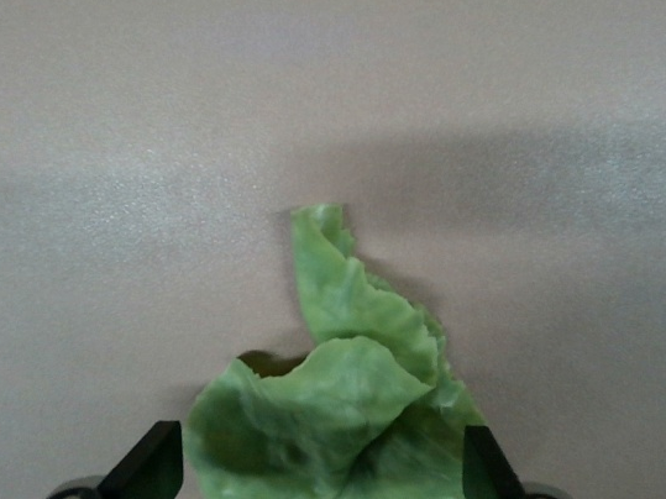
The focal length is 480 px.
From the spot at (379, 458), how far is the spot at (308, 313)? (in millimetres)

It comes to 55mm.

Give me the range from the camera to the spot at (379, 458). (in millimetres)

I'd estimate 157mm.

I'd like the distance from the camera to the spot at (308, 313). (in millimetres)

Approximately 153mm.

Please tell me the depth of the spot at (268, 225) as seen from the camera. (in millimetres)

Depth: 158mm.

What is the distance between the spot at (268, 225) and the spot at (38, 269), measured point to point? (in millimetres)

I'd say 80mm.

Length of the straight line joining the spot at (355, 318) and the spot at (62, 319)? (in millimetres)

approx 101mm

